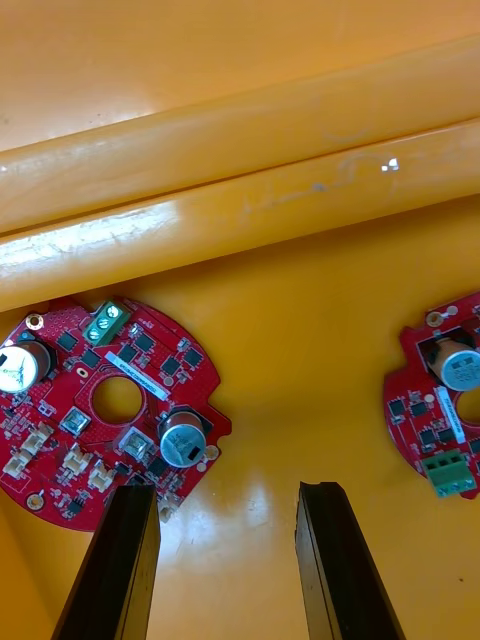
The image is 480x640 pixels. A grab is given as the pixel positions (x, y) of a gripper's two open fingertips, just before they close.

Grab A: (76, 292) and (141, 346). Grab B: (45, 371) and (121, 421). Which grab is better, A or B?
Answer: A

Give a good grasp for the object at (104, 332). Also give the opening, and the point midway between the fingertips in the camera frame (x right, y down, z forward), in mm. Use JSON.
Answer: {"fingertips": [[68, 293], [144, 348]], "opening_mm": 33, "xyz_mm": [-45, 4, 143]}

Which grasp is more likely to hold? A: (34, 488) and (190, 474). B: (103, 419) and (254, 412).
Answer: B

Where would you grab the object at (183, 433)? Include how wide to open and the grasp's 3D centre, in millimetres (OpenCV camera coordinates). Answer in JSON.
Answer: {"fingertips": [[131, 440], [229, 424]], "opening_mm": 38, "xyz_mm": [-19, 47, 150]}

